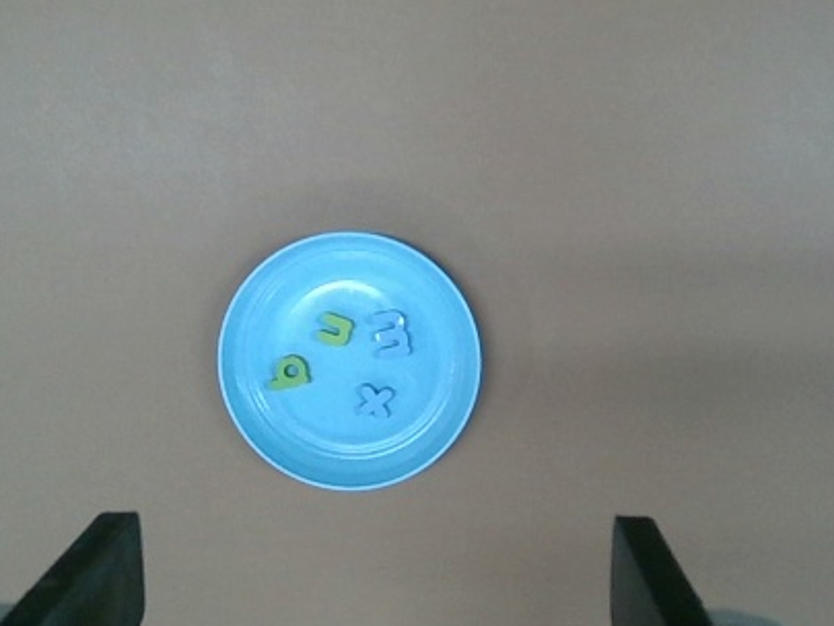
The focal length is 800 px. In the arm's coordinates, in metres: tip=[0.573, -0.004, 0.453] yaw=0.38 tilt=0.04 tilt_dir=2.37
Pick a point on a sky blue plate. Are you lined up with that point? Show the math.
Sky blue plate: pixel (425, 276)
Going straight down, the gripper lands at: (423, 308)
Gap right in the image ≈ 0.001 m
Gap up in the image ≈ 0.025 m
Image right, in the arm's axes = (cos(yaw), sin(yaw)) = (cos(0.38), sin(0.38)) = (0.929, 0.371)
Image up, in the arm's axes = (-sin(yaw), cos(yaw)) = (-0.371, 0.929)
Move = gap right × image right + gap up × image up = 0.001 × (0.929, 0.371) + 0.025 × (-0.371, 0.929) = (-0.008, 0.024) m
Target = tip + move = (0.573, -0.004) + (-0.008, 0.024) = (0.565, 0.020) m
Distance to move = √((-0.008)² + 0.024²) = 0.025 m
Lined up (within 0.02 m)? 0.025 ≥ 0.02, so no
